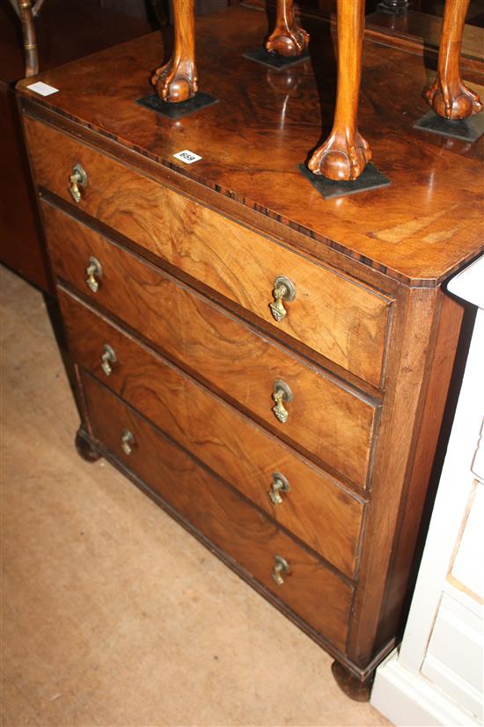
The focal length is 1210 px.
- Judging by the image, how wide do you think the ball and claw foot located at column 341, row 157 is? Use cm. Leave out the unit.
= 8.5
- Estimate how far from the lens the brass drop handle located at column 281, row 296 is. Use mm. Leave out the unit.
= 1645
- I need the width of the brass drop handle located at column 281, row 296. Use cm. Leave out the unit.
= 3.0
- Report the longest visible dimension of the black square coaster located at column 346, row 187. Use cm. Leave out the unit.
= 11.2
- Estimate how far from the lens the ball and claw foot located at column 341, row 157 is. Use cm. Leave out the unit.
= 160.5
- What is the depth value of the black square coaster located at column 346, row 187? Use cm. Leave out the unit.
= 161.7
